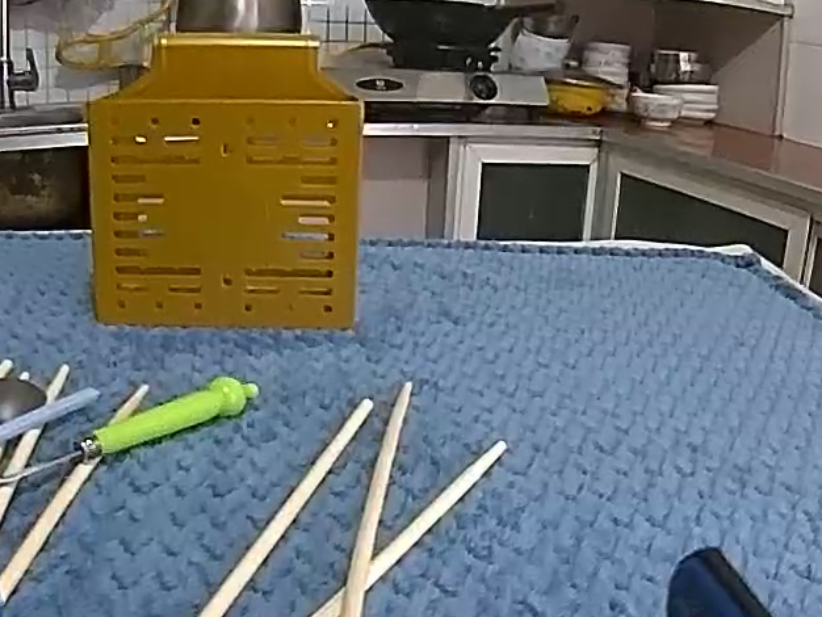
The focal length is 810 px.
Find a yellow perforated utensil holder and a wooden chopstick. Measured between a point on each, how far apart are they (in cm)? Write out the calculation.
Yellow perforated utensil holder: at (229, 164), depth ≈ 43.0 cm
Wooden chopstick: at (229, 591), depth ≈ 24.2 cm
Difference in the image plane ≈ 17.0 cm
Depth difference = 43.0 - 24.2 = 18.8 cm
Distance = sqrt(difference in the image plane^2 + depth difference^2) = sqrt(17.0^2 + 18.8^2) = 25.3 cm
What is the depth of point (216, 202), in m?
0.437
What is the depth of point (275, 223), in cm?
44.2
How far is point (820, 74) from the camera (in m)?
1.522
